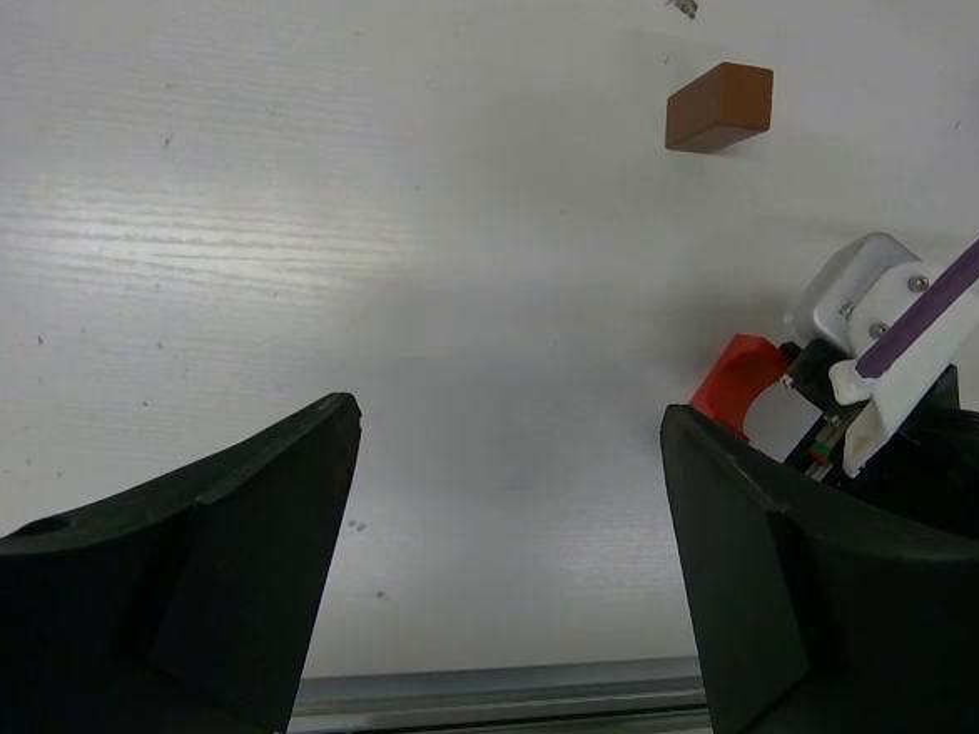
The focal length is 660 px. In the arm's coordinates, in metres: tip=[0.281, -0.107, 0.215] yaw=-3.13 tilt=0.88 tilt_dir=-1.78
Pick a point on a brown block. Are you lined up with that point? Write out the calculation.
Brown block: at (724, 107)
Going straight down, the gripper lands at: (424, 356)
Gap right in the picture ≈ 0.134 m
Gap up in the picture ≈ 0.121 m
Picture right, in the arm's axes = (cos(yaw), sin(yaw)) = (cos(-3.13), sin(-3.13)) = (-1.000, -0.012)
Picture up, in the arm's axes = (-sin(yaw), cos(yaw)) = (0.012, -1.000)
Move = gap right * picture right + gap up * picture up = 0.134 * (-1.000, -0.012) + 0.121 * (0.012, -1.000) = (-0.133, -0.123) m
Target = tip + move = (0.281, -0.107) + (-0.133, -0.123) = (0.148, -0.230) m
Distance to move = sqrt((-0.133)^2 + (-0.123)^2) = 0.181 m
Lined up (within 0.02 m)? 0.181 >= 0.02, so no
